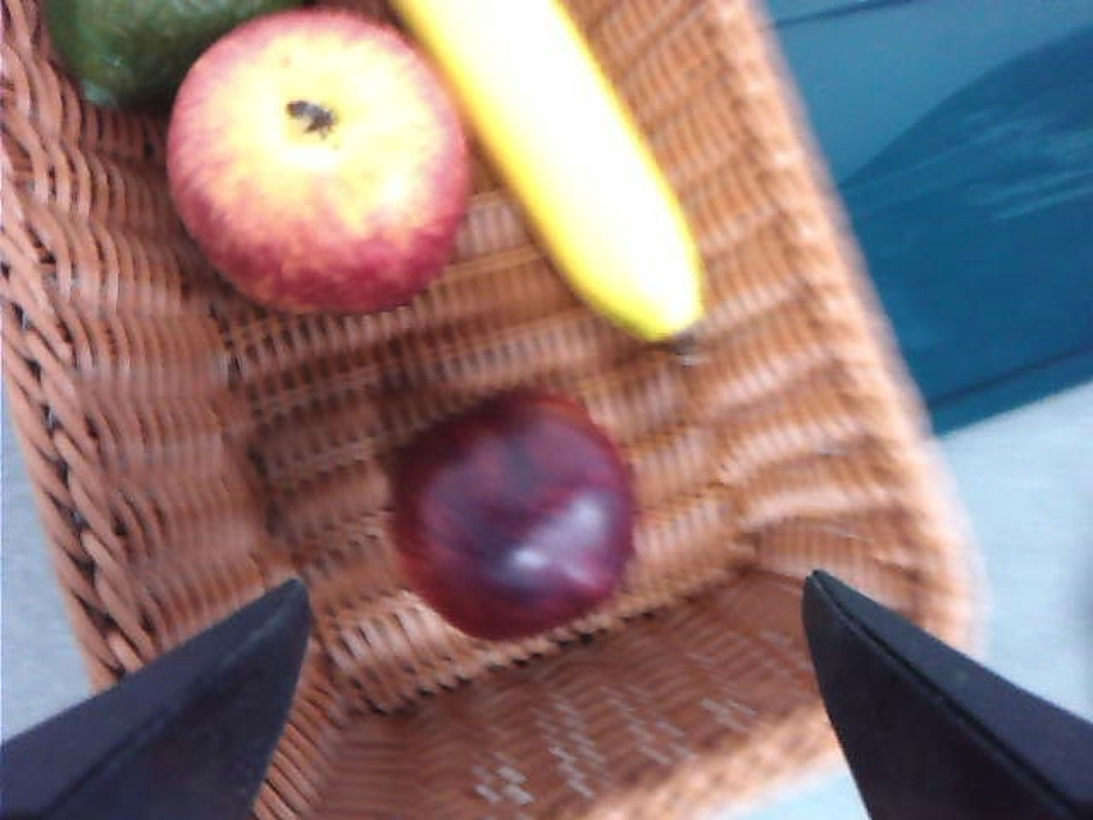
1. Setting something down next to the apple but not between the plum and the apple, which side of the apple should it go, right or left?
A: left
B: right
A
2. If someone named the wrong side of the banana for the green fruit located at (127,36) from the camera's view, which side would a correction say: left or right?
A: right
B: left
B
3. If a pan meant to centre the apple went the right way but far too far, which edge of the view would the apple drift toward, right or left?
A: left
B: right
B
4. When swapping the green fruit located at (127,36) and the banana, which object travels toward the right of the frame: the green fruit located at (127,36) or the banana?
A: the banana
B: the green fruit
B
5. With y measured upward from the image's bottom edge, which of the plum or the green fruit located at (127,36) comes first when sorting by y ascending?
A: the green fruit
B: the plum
B
